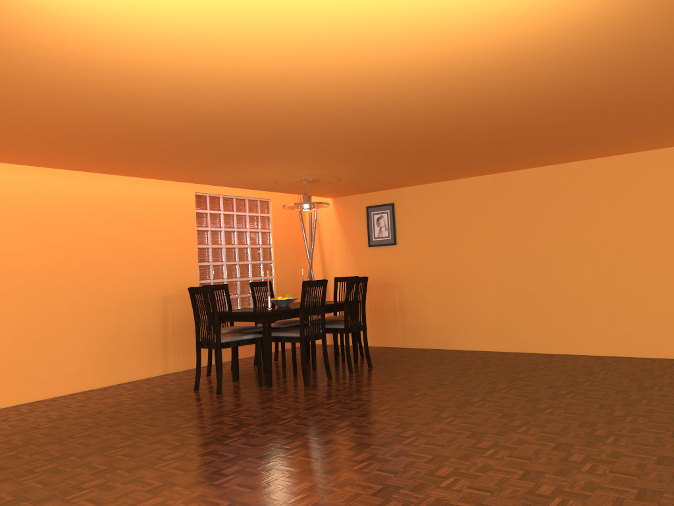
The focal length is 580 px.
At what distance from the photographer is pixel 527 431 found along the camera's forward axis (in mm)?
2953

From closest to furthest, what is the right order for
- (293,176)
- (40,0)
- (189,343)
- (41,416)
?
1. (40,0)
2. (41,416)
3. (293,176)
4. (189,343)

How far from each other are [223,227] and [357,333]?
1.82m

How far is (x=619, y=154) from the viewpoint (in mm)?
4942

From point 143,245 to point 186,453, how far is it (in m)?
2.79

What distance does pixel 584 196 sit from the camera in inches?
202

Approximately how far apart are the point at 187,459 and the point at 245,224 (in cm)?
376

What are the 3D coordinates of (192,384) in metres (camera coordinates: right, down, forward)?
(-1.18, 1.08, 4.78)

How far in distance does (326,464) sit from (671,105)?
2.80 meters

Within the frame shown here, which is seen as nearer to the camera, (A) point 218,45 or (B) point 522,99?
(A) point 218,45

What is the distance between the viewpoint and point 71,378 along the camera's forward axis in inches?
184

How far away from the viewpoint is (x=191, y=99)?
279cm

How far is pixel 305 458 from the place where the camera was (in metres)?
2.72

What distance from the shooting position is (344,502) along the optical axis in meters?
2.18

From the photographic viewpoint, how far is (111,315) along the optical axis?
4978mm

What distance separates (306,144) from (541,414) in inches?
86.7

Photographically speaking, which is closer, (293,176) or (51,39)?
(51,39)

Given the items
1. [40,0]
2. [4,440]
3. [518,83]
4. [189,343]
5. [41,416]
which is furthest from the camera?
[189,343]

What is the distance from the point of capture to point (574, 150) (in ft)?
15.3

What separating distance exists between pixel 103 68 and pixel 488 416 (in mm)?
2605

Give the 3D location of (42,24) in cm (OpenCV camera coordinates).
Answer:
(-96, -74, 190)

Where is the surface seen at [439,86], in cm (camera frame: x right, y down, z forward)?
(49, -80, 279)

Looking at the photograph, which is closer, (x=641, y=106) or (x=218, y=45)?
(x=218, y=45)
